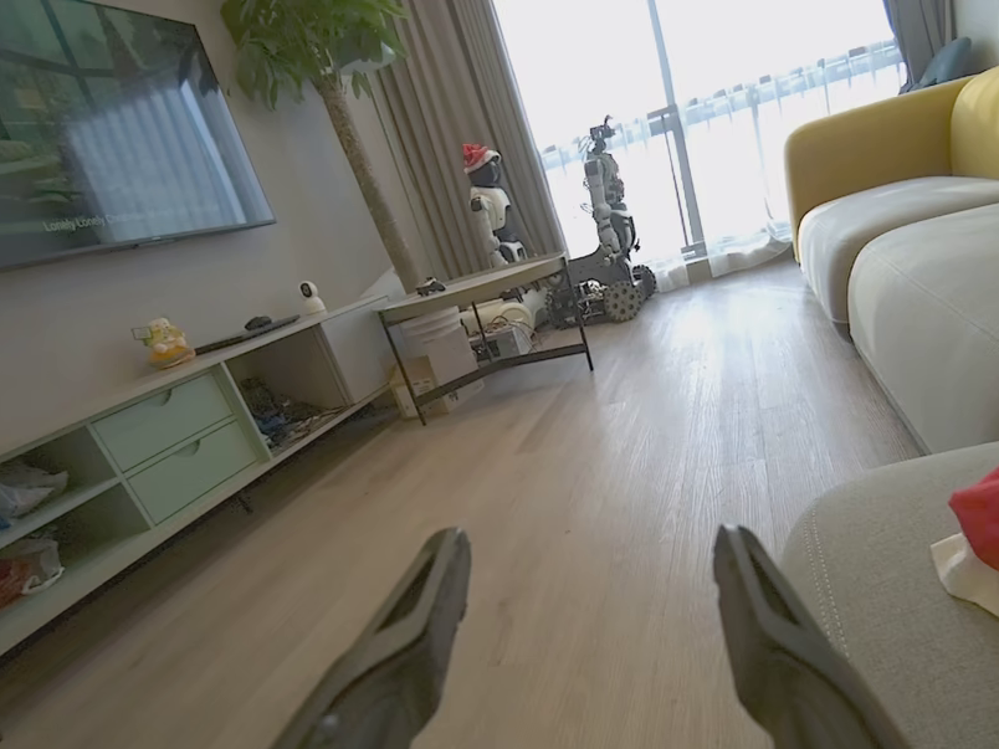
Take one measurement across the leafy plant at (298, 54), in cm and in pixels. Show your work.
Real size ≈ 70.9 cm
Opposite edges: (237, 54), (403, 54)
Apparent size = 403 − 237 = 166 px
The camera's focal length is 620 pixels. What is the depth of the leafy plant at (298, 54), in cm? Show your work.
Distance = focal length × real size / apparent size = 620 × 70.9 / 166 = 264.8 cm
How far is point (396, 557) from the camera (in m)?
1.399
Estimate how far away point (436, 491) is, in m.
1.700
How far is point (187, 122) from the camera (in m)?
2.151
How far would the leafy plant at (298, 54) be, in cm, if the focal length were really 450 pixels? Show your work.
Distance = focal length × real size / apparent size = 450 × 70.9 / 166 = 192.2 cm
